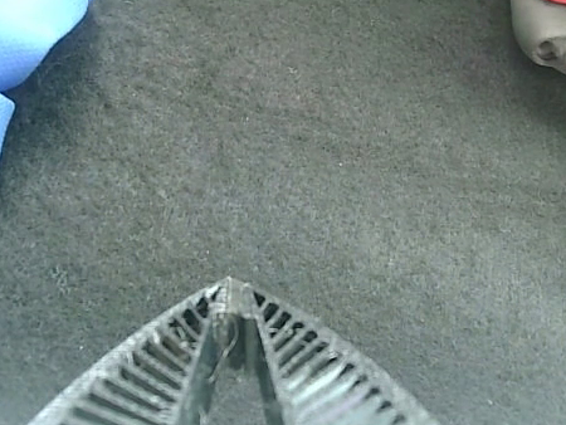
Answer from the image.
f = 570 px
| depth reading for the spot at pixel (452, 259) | 19.3 centimeters. |
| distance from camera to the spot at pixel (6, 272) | 17.1 centimeters. |
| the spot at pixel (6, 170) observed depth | 18.5 centimeters. |
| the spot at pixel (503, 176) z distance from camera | 20.9 centimeters. |
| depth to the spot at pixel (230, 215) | 18.9 centimeters. |
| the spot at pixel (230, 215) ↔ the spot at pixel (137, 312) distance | 4.3 centimeters. |
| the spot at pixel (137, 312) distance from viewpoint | 17.2 centimeters. |
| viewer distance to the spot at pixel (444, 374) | 17.7 centimeters. |
